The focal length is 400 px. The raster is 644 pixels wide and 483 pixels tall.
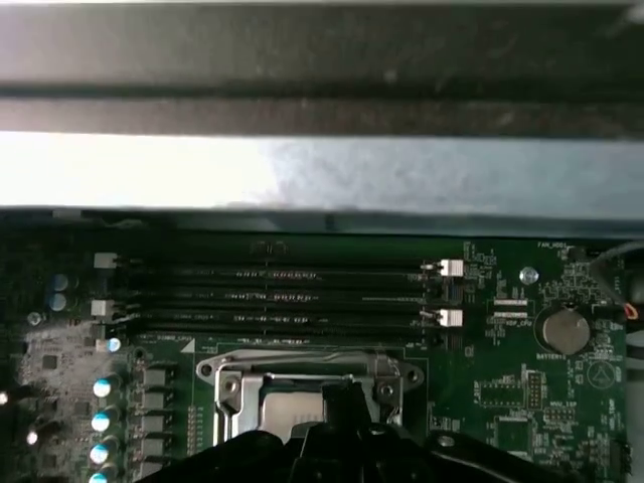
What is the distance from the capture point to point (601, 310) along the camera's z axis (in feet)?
0.59

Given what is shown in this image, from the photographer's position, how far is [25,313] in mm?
187

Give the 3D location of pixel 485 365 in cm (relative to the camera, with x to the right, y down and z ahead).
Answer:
(7.5, 5.4, 18.0)

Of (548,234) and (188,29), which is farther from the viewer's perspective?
(548,234)

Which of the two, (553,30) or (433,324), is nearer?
(553,30)

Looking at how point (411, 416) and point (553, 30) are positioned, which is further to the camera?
point (411, 416)

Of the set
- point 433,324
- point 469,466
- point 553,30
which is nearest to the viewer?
point 553,30

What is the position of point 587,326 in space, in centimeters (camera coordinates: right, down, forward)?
(11.7, 3.5, 17.3)

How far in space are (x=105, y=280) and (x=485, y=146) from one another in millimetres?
174

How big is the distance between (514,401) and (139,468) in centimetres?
17.3

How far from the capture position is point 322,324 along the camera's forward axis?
181mm

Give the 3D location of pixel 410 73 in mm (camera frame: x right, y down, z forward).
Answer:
(8, -14, 34)

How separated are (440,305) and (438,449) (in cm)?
7.9

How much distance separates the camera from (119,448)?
0.18 m

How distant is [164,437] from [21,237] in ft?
0.38

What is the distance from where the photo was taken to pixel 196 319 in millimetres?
183

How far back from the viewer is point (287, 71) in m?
0.03

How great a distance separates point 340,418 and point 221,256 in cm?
9.5

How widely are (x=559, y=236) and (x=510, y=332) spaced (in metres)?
0.05

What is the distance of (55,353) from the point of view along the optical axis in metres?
0.18

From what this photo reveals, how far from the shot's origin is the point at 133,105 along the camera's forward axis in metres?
0.04

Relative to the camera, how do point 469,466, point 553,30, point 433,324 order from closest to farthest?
point 553,30 → point 469,466 → point 433,324

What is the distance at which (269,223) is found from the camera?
177 millimetres
